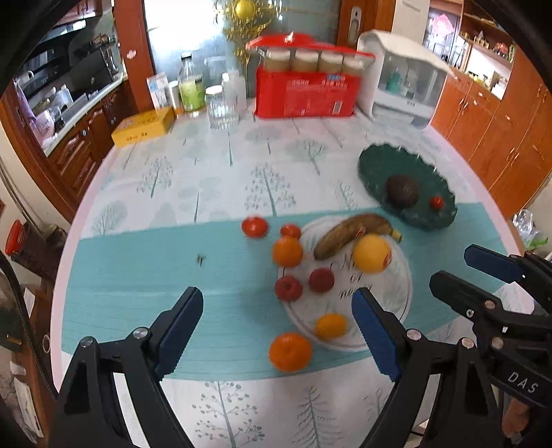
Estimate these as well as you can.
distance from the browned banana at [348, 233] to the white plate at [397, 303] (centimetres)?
It's about 12.7 cm.
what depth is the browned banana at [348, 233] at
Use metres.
The camera is 0.282 m from the browned banana at [348, 233].
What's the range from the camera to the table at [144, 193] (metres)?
Maybe 0.360 m.
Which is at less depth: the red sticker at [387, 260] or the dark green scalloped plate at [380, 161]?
The red sticker is in front.
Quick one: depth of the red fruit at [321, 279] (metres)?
0.250 m, roughly.
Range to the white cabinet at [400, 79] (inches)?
Depth: 16.0 in.
